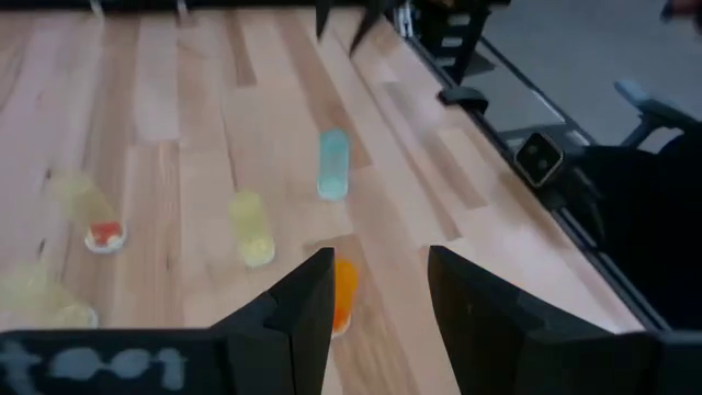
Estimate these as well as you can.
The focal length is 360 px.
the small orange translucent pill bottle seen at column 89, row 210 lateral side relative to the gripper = left
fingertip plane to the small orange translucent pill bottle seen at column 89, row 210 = 0.12 meters
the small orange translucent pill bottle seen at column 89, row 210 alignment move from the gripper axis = 0.18 meters to the left; 0.03 meters down
